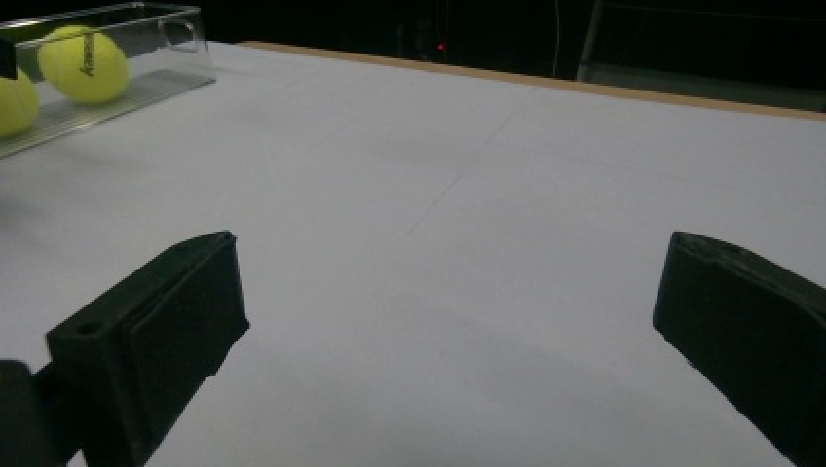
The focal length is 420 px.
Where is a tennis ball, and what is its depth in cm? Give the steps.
Location: (84, 67)
Opposite edges: (68, 97), (100, 34)
Size in pixels = sqrt((100 - 68)^2 + (97 - 34)^2) = 71 px
True size ≈ 6.0 cm
Depth = focal length * true size / size in pixels = 420 * 6.0 / 71 = 35.5 cm
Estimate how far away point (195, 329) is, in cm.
7.3
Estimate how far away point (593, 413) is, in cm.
14.8
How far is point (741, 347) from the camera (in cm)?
7.2
